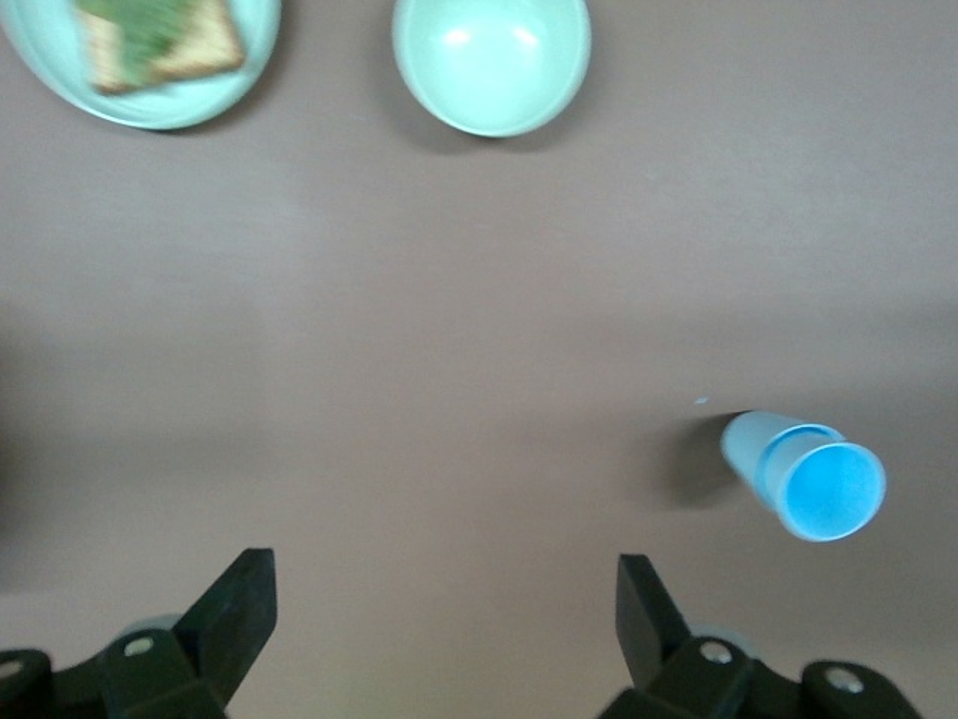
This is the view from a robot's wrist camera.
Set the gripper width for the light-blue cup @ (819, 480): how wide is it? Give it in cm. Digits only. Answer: 7.3
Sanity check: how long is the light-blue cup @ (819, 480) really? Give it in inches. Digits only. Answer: 4.8
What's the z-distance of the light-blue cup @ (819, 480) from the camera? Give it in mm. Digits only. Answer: 457
